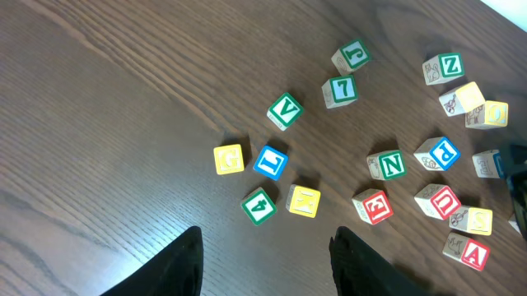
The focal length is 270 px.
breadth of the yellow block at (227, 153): 30 millimetres.
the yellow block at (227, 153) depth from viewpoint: 295 millimetres.
